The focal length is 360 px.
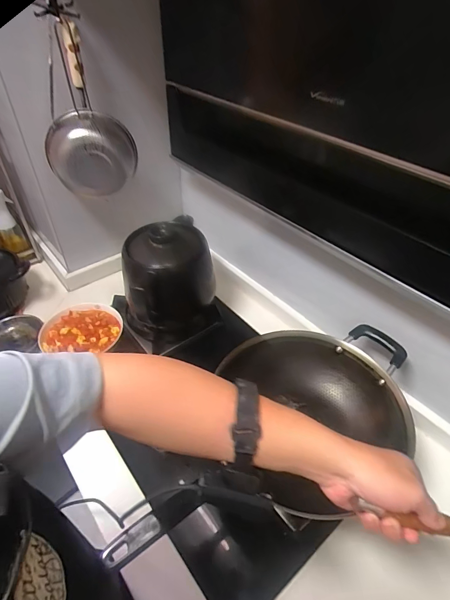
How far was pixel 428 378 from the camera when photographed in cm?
71.0

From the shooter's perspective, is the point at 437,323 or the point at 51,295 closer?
the point at 437,323

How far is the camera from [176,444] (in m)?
0.331

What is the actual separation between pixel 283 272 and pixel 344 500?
0.649 m

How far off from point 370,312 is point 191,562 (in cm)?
55.9

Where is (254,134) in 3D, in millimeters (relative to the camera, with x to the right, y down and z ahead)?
(55, -305, 658)

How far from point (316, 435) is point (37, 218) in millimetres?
953

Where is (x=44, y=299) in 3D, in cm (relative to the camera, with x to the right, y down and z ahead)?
(-49.3, -0.2, 97.3)

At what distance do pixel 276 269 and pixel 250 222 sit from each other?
0.473ft

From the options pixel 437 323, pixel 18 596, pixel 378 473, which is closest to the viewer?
pixel 18 596

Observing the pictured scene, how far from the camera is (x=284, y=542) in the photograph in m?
0.570

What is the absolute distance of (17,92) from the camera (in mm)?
662

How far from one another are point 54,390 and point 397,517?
331 mm

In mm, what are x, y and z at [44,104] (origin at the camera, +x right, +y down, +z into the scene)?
(-335, -363, 663)

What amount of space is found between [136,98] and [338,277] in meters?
0.572

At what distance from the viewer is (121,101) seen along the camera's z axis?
77.6cm

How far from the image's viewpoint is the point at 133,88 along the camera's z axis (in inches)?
28.49

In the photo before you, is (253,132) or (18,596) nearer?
(18,596)

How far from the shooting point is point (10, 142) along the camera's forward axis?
0.797 m

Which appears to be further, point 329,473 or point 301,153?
point 301,153

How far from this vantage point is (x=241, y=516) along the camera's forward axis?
601 millimetres

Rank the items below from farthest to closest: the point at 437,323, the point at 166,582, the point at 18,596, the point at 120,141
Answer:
1. the point at 120,141
2. the point at 437,323
3. the point at 166,582
4. the point at 18,596

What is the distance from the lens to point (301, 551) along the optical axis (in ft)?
1.824
